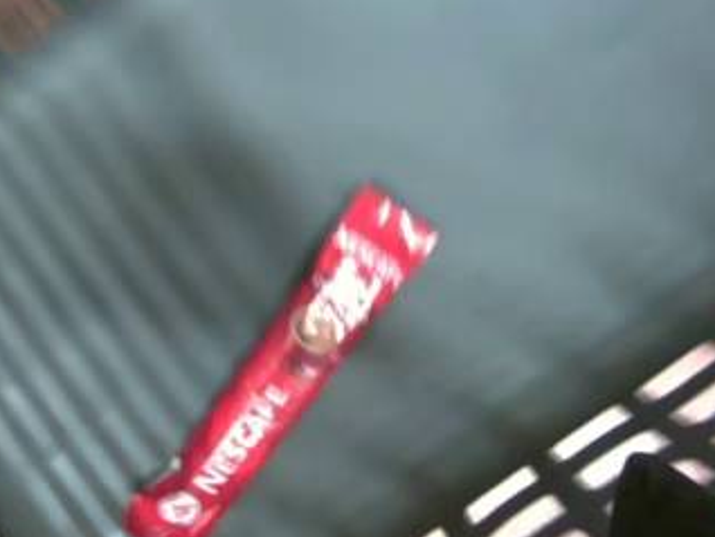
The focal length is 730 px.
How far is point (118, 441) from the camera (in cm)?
28.5
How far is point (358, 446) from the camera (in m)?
0.28
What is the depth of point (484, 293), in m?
0.27
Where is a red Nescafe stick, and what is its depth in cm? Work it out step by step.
Pixel: (383, 239)
Endpoints: (250, 357), (310, 401)
Size in the image = √((310 - 250)² + (401 - 357)²) = 74 px
Real size ≈ 2.8 cm
Depth = focal length × real size / size in the image = 730 × 2.8 / 74 = 27.6 cm
